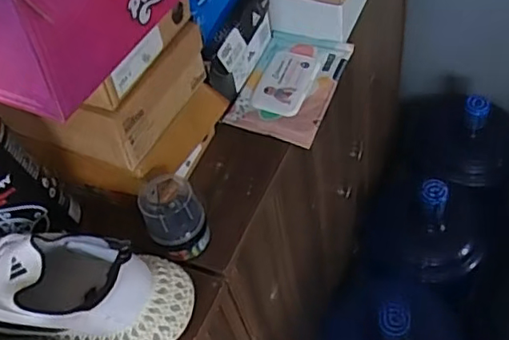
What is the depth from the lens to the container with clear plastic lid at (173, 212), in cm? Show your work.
Opposite edges: (155, 177), (195, 258)
Actual span across the line of sight: about 8.6 cm
Span in the image = sqrt((195 - 155)^2 + (258 - 177)^2) = 90 px
Focal length: about 570 px
Distance from the camera = focal length * actual span / span in the image = 570 * 8.6 / 90 = 54.5 cm
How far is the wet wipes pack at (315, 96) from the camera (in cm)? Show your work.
Opposite edges: (312, 37), (267, 136)
Actual span across the line of sight: about 13.3 cm
Span in the image = sqrt((312 - 267)^2 + (136 - 37)^2) = 109 px
Distance from the camera = focal length * actual span / span in the image = 570 * 13.3 / 109 = 69.6 cm
